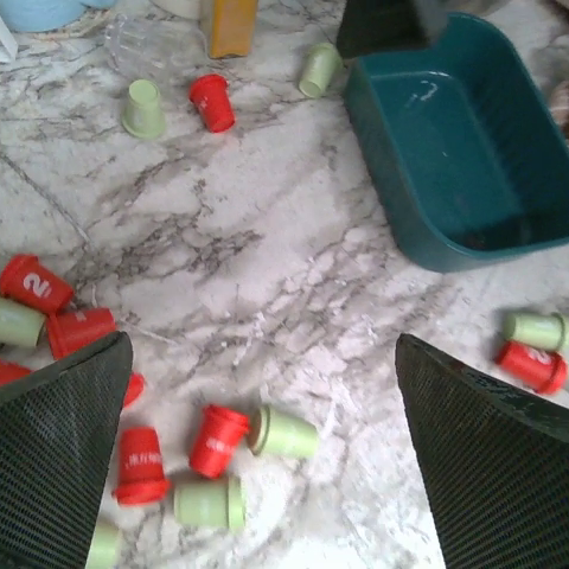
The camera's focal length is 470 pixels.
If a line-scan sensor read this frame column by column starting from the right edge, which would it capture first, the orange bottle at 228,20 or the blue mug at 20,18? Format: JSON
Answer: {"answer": "the orange bottle"}
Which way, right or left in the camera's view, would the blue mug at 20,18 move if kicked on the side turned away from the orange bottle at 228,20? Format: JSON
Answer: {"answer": "right"}
